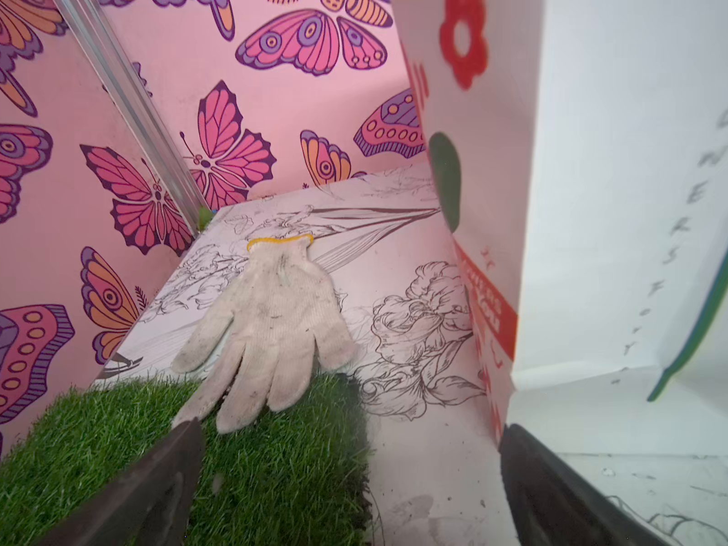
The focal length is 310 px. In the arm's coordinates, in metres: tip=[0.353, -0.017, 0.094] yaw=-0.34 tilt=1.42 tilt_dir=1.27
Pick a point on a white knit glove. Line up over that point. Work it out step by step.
White knit glove: at (279, 304)
Spot straight below the gripper: (389, 541)
Offset right in the picture: about -0.079 m
Offset up in the picture: about 0.163 m
Picture right, in the arm's axes = (cos(yaw), sin(yaw)) = (cos(-0.34), sin(-0.34)) = (0.943, -0.333)
Picture up, in the arm's axes = (-sin(yaw), cos(yaw)) = (0.333, 0.943)
Move = offset right * picture right + offset up * picture up = -0.079 * (0.943, -0.333) + 0.163 * (0.333, 0.943) = (-0.020, 0.180) m
New position = tip + move = (0.353, -0.017) + (-0.020, 0.180) = (0.333, 0.163) m
Length of the move = sqrt((-0.020)^2 + 0.180^2) = 0.181 m
Already lined up (within 0.02 m)? 0.181 >= 0.02, so no
